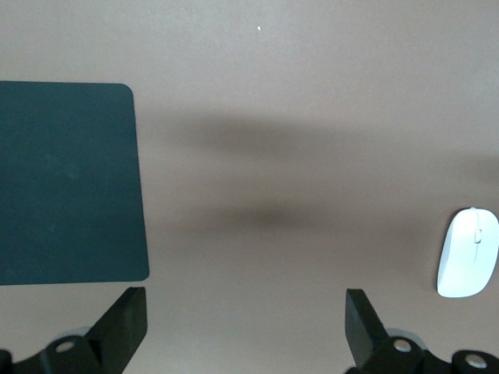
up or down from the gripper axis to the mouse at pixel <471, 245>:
Down
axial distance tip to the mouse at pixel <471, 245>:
0.20 m
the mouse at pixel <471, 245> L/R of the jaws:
Right
